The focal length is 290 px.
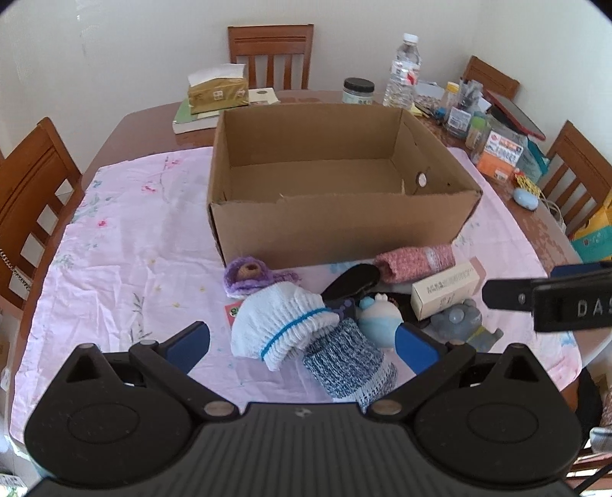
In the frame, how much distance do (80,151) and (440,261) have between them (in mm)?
1842

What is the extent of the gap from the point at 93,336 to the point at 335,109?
44.0 cm

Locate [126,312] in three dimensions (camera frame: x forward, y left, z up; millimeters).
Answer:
(270, 197, -61)

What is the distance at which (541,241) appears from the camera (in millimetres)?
381

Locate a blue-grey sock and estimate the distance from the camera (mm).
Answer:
(348,363), 210 mm

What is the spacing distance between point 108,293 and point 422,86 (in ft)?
4.73

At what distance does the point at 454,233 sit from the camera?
1.044 ft

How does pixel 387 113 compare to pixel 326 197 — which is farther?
pixel 387 113

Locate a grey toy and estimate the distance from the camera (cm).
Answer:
(455, 325), 25.1 cm

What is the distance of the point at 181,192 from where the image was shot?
0.39m

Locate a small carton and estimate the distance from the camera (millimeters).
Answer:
(448,288), 244 millimeters

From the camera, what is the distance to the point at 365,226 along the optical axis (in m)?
0.28

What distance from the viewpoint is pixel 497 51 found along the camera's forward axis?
2.953 feet

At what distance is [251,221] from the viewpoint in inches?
9.86

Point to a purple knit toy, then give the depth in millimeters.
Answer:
[246, 273], 262 millimeters

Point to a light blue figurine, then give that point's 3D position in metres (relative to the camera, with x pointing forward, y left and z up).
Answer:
[378, 319], at (0.243, -0.067, -0.055)

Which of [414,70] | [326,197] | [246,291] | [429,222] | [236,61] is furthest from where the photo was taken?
[236,61]

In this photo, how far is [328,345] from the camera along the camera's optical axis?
0.22 m

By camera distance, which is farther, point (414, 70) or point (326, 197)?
point (414, 70)

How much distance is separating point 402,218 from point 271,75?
1197 mm

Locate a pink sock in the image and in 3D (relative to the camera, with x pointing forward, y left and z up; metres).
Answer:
(415, 258), at (0.268, -0.111, -0.001)

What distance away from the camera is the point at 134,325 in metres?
0.26

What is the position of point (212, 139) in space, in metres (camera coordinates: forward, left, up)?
(0.497, 0.173, 0.227)
